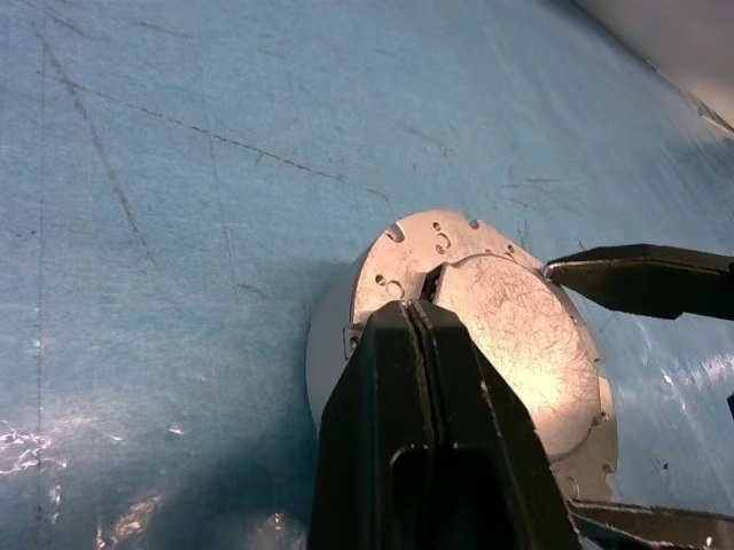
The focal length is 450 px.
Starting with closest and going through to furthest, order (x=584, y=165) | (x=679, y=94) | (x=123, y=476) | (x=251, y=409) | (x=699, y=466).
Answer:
(x=123, y=476)
(x=251, y=409)
(x=699, y=466)
(x=584, y=165)
(x=679, y=94)

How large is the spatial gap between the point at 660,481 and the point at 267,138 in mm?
224

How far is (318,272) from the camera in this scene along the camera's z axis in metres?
0.152

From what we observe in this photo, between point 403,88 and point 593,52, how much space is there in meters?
0.408

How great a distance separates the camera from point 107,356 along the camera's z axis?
0.105 metres

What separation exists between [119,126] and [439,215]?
10.3cm

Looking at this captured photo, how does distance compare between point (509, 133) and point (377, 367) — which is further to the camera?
point (509, 133)

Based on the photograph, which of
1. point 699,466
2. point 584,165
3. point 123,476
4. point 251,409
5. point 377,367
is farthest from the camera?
point 584,165

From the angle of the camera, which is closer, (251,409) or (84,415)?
(84,415)

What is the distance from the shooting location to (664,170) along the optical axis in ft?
1.467

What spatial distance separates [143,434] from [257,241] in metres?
0.067

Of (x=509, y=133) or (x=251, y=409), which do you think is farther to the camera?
(x=509, y=133)

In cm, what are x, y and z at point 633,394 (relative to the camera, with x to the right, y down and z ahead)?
(13.2, 5.9, 22.1)

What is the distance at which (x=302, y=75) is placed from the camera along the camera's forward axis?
202mm

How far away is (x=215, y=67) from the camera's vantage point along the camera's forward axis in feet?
0.569

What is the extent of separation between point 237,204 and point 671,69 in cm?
75.5

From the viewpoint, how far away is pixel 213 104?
6.45 inches

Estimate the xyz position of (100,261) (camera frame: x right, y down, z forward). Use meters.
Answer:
(-0.069, -0.004, 0.115)

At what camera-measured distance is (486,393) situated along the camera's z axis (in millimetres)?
69

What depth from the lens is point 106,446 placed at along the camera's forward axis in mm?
97

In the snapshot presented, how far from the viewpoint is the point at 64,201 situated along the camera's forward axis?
118mm

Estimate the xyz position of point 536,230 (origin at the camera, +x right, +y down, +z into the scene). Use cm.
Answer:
(9.2, -2.5, 24.7)
